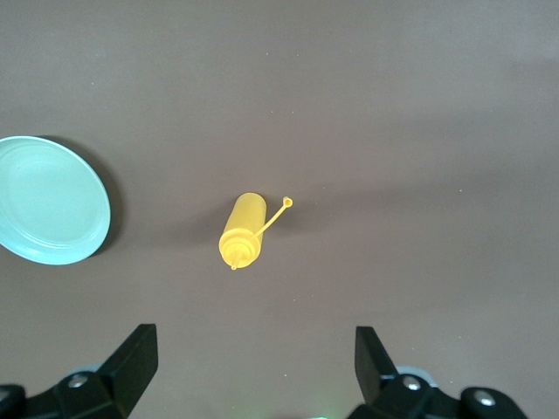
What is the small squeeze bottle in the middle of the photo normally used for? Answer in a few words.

Squeezing out sauce, such as mustard

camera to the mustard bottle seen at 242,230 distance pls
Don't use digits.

fifteen inches

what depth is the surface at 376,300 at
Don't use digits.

twenty-three inches

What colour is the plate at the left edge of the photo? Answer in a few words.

Light turquoise

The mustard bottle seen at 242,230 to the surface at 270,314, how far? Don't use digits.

ten inches

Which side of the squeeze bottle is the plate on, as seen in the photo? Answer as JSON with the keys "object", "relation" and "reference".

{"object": "plate", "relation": "to the left of", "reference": "squeeze bottle"}

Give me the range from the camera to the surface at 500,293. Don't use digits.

twenty-two inches

